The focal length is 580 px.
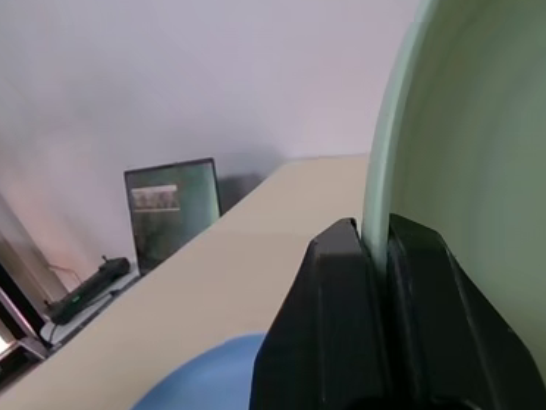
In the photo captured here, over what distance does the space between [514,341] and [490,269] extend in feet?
0.17

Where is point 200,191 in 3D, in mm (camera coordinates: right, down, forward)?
(-120, -22, 982)

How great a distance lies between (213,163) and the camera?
37.61 inches

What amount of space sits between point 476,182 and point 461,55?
26 millimetres

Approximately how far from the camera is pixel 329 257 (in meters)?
0.08

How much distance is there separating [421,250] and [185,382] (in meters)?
0.46

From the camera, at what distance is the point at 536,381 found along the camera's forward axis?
6.4 cm

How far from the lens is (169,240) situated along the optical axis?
1.07 metres

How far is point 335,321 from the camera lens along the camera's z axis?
0.07m

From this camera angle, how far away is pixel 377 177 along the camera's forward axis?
0.08 metres

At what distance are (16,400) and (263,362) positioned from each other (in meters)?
0.67

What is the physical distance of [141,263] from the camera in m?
1.15

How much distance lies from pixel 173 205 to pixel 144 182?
0.09m

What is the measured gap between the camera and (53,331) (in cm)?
112.7

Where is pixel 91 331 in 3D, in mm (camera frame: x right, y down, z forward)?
(-216, 151, 714)

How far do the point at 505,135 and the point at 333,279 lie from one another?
67 millimetres

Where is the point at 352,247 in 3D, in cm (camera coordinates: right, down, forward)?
(1.1, 0.6, 7.9)

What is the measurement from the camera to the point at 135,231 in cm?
114.5
